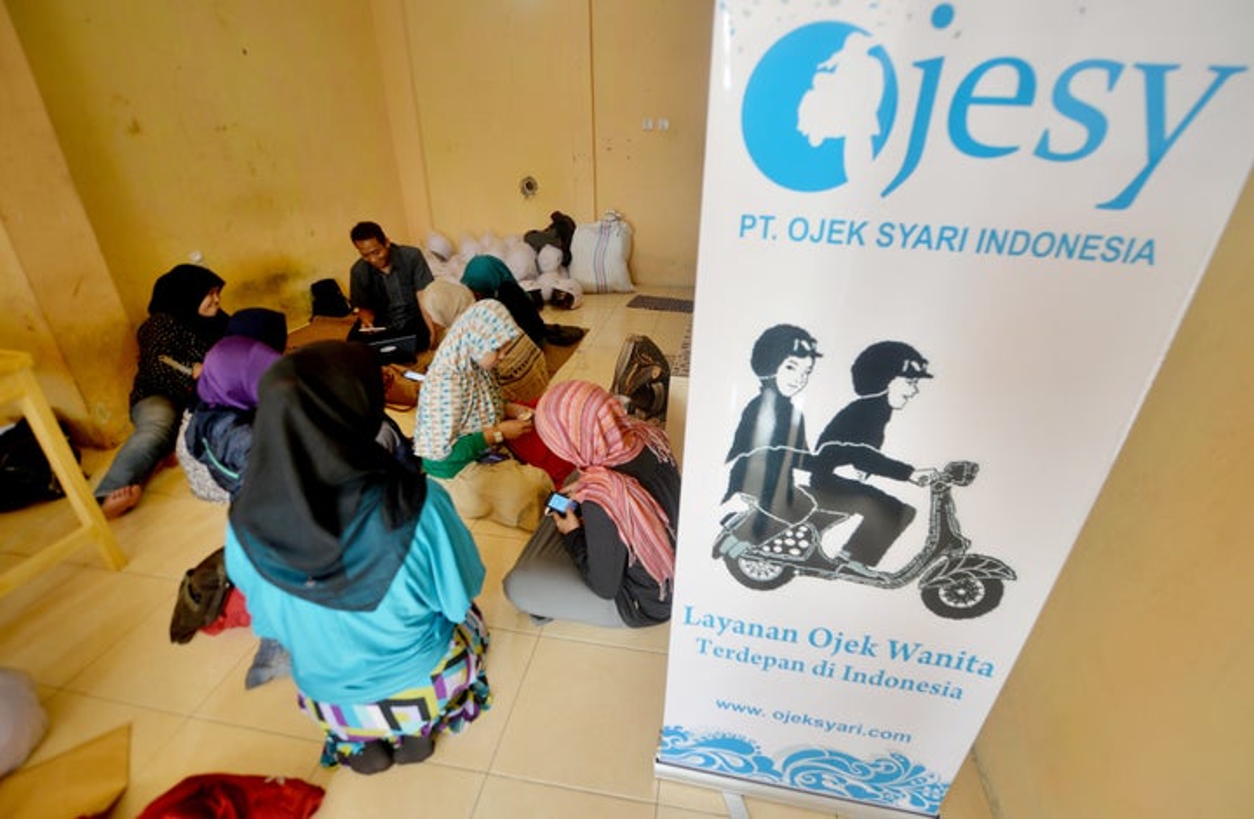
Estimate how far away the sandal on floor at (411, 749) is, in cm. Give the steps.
Opposite edges: (393, 751), (435, 747)
Real span: about 11.3 cm
Span in pixels = sqrt((435 - 393)^2 + (751 - 747)^2) = 42 px
Focal length: about 550 px
Distance = focal length * real span / span in pixels = 550 * 11.3 / 42 = 148.0 cm
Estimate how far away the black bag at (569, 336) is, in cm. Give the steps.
Opposite edges: (545, 328), (586, 333)
Real span: about 30.9 cm
Span in pixels = sqrt((586 - 545)^2 + (333 - 328)^2) = 41 px
Distance = focal length * real span / span in pixels = 550 * 30.9 / 41 = 414.5 cm
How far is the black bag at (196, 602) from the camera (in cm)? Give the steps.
Opposite edges: (219, 548), (185, 644)
Real span: about 33.8 cm
Span in pixels = sqrt((219 - 185)^2 + (644 - 548)^2) = 102 px
Distance = focal length * real span / span in pixels = 550 * 33.8 / 102 = 182.3 cm
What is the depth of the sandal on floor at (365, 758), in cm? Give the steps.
Opposite edges: (342, 764), (392, 750)
Real span: about 13.7 cm
Span in pixels = sqrt((392 - 342)^2 + (764 - 750)^2) = 52 px
Distance = focal length * real span / span in pixels = 550 * 13.7 / 52 = 144.9 cm
